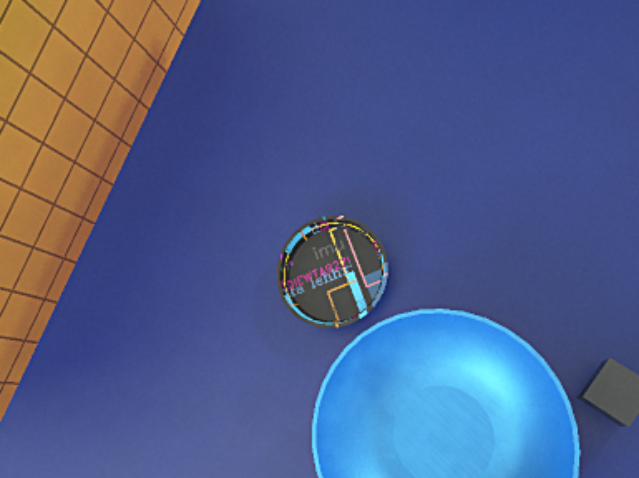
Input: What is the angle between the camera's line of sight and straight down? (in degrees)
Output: 22
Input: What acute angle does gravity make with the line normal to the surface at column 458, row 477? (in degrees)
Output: 0
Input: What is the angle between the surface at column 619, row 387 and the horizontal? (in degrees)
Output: 0
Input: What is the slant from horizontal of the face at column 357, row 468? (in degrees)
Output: 44
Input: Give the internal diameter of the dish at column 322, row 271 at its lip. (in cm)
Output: 9.0
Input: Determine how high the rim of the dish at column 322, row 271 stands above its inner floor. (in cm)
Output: 1.3
